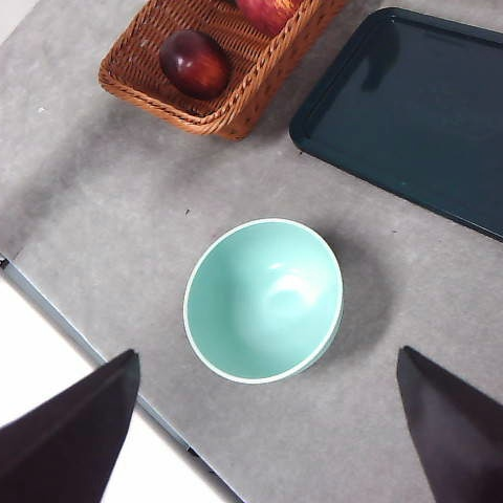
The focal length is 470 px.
lateral delta fingertips to the basket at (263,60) Answer: left: 4 mm
Give the along-axis distance from the fingertip plane to the basket. Answer: 331 mm
Should the TCP slide left or right to align with the dark tray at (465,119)? Answer: right
Gripper-frame vertical error to the dark tray? Answer: up: 32 mm
In the wrist camera, up or down from the end effector centerline, how far is the basket? Answer: up: 77 mm
